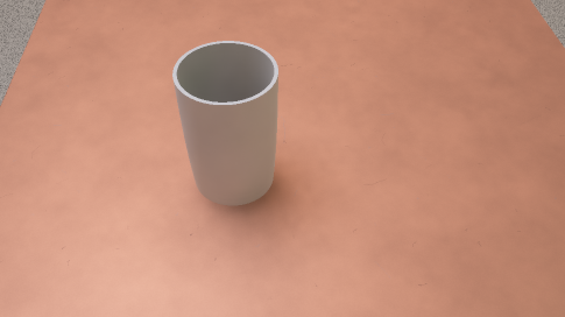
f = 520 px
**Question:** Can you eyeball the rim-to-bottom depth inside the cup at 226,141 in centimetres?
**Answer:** 10 centimeters

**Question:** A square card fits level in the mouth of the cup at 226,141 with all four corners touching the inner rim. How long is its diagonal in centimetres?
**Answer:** 6 centimeters

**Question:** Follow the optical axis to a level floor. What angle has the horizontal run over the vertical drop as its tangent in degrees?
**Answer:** 45 degrees

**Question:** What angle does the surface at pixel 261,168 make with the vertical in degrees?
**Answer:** 3 degrees

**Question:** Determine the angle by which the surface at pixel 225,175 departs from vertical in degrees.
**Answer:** 2 degrees

